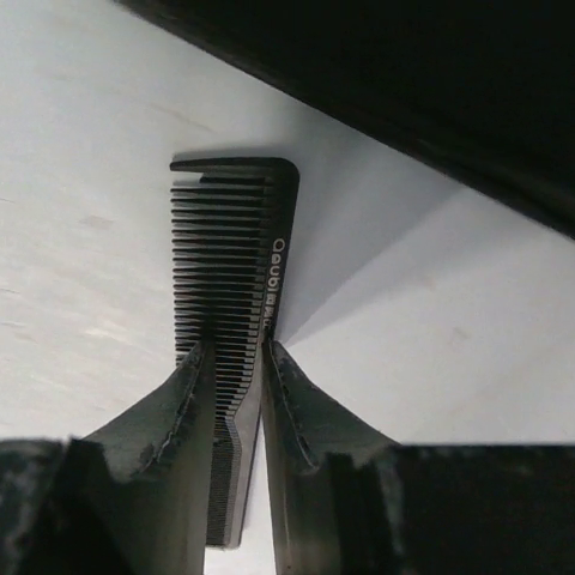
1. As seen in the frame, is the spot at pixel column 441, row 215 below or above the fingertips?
above
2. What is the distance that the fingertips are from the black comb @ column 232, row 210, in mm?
46
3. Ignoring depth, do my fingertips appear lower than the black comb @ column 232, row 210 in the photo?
yes
